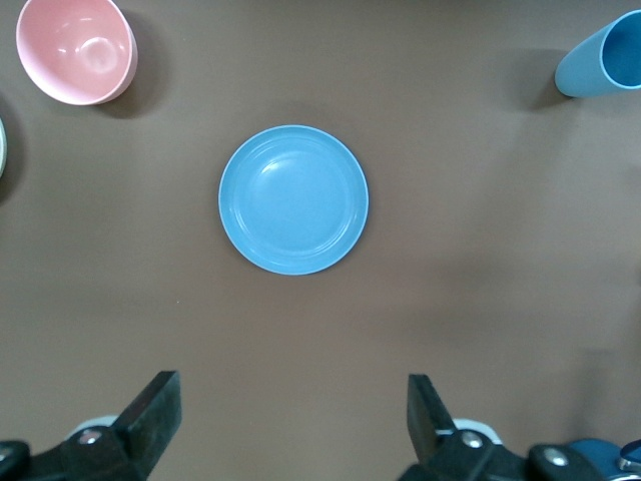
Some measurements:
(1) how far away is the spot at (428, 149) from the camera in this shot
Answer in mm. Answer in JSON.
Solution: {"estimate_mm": 527}
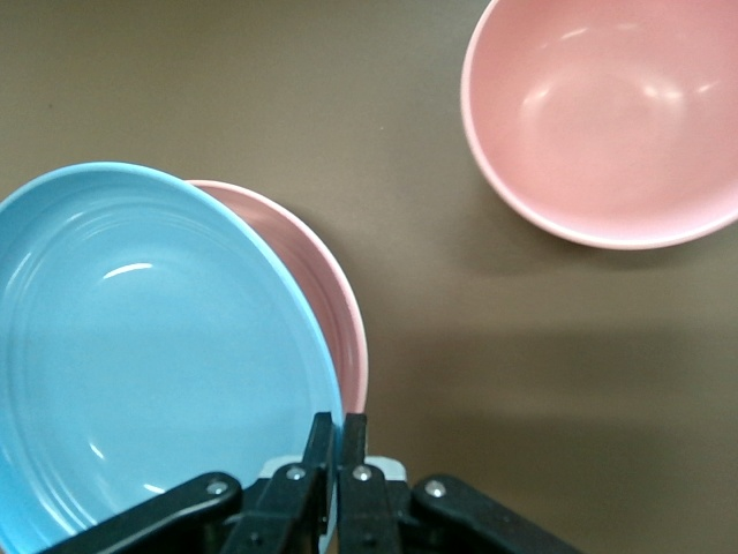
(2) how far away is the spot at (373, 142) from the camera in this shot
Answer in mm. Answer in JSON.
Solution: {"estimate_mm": 256}
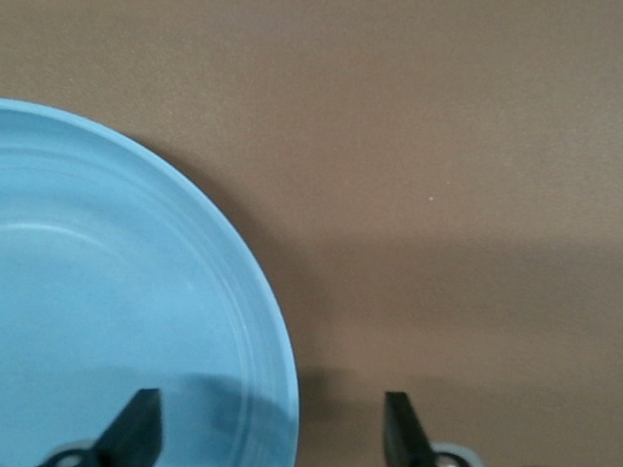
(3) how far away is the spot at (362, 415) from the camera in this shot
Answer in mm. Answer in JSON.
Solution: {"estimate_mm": 175}
